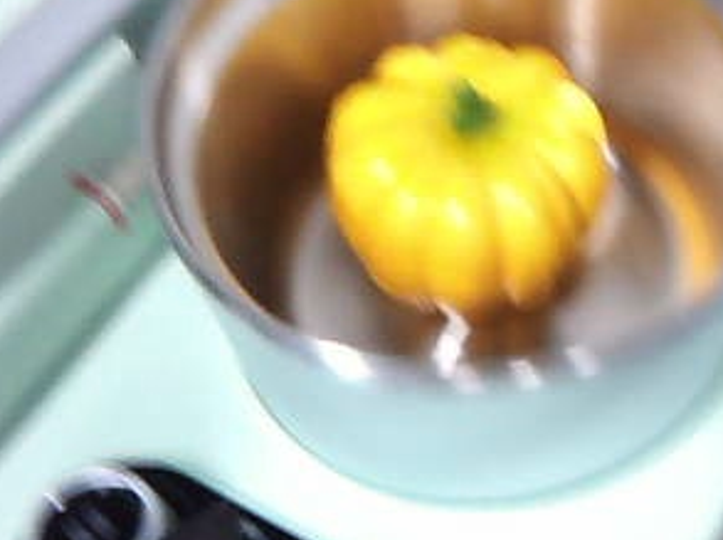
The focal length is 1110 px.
A string stretched from the small steamer seen at column 470, row 398 to the yellow pumpkin seen at column 465, row 173 would measure 8 centimeters.
The real width of the yellow pumpkin is roughly 8 centimeters.
Of the yellow pumpkin and the small steamer, the lower depth value goes to the small steamer.
